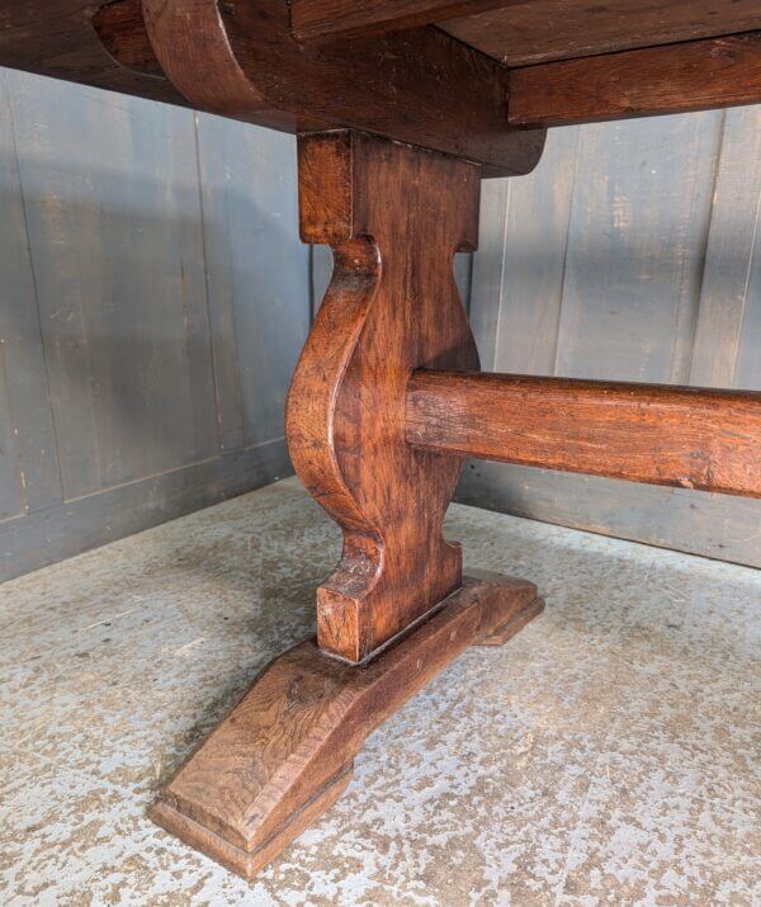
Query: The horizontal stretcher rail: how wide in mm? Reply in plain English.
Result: Best guess: 88 millimetres.
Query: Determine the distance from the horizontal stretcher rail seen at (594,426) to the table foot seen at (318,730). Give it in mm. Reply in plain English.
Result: Straight line: 392 millimetres.
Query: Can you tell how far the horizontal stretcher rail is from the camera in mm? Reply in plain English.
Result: Around 958 millimetres.
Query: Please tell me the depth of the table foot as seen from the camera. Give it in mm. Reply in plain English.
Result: Close to 958 millimetres.
